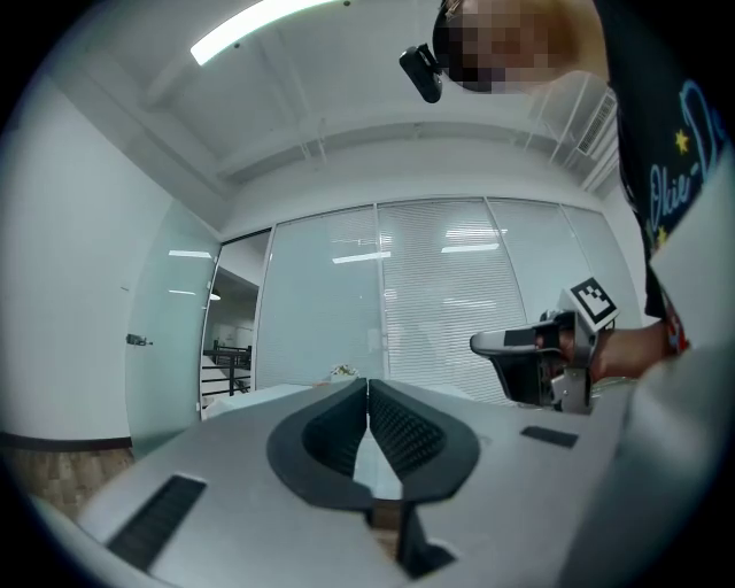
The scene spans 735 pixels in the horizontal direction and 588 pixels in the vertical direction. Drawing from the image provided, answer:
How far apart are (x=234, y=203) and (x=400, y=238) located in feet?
8.557

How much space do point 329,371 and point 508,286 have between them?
1518 millimetres

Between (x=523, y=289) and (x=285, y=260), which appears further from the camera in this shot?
(x=285, y=260)

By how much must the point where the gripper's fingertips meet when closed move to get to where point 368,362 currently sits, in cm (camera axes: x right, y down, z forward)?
(-1.0, 43.4, 106.3)

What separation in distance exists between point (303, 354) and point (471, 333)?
125.9 centimetres

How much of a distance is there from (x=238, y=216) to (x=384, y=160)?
82.10 inches

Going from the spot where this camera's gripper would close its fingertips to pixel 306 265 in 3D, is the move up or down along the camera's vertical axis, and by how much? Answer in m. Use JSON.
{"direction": "up", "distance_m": 0.303}

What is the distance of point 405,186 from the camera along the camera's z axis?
1.579 meters

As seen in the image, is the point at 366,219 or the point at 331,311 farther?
the point at 366,219

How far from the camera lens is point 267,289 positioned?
1.518m

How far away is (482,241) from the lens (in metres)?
1.285

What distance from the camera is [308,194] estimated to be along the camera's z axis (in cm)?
180.3

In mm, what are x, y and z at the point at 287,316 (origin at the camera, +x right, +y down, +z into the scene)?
(-687, 197, 1393)

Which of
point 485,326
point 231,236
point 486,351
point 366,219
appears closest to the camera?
point 486,351

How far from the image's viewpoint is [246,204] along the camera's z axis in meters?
2.022

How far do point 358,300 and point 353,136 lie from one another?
2222mm

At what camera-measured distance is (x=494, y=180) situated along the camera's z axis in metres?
1.433

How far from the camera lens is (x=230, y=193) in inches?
84.93

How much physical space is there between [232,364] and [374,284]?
285.0 cm

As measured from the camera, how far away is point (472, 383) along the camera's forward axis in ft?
3.269

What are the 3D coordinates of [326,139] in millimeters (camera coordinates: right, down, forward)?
(-560, -2077, 1846)

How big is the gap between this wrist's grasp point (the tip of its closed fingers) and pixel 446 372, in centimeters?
118.0

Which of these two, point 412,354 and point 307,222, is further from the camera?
point 307,222

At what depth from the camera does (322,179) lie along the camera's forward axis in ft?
6.064

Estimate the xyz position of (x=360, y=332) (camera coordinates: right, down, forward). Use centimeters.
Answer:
(-6.0, 28.6, 124.5)

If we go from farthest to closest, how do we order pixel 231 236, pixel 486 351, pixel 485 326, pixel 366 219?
1. pixel 231 236
2. pixel 366 219
3. pixel 485 326
4. pixel 486 351

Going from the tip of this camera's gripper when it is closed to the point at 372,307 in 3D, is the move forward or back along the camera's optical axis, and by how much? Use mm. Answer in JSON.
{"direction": "forward", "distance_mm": 1176}
